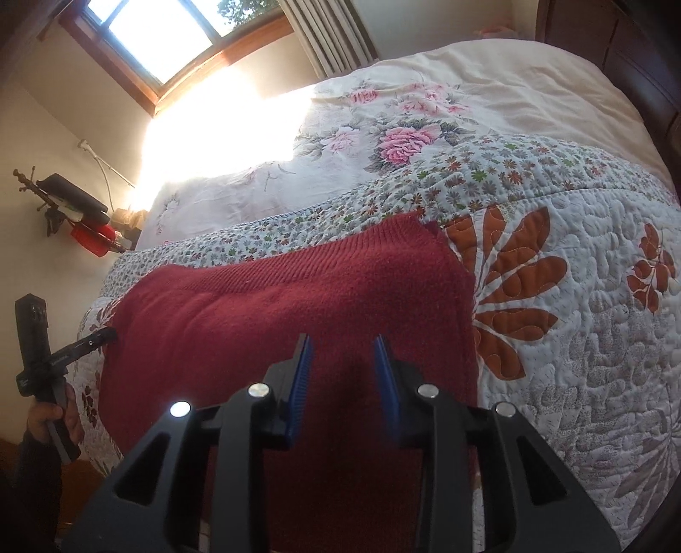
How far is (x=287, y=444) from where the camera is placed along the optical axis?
65mm

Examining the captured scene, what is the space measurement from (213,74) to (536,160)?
1.873m

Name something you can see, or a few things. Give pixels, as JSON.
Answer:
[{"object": "cream rose-print comforter", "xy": [510, 85]}]

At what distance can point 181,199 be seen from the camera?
2.992 ft

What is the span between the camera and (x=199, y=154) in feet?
3.625

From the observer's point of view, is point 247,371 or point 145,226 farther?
point 145,226

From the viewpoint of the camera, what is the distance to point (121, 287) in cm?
44.2

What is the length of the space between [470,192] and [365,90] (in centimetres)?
71.7

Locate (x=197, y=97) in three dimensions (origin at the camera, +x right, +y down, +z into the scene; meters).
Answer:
(-0.983, -1.289, 1.270)

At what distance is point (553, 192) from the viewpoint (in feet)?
0.550

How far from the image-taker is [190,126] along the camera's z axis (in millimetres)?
1455

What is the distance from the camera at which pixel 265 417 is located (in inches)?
2.75

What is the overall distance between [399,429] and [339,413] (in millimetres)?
71

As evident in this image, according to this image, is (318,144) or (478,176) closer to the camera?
(478,176)

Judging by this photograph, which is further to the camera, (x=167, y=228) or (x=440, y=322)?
(x=167, y=228)

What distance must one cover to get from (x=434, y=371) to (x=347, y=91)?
3.012 feet

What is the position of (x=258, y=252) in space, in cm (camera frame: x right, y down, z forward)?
(-11.9, -4.6, 37.0)

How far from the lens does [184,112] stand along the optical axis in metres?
1.352
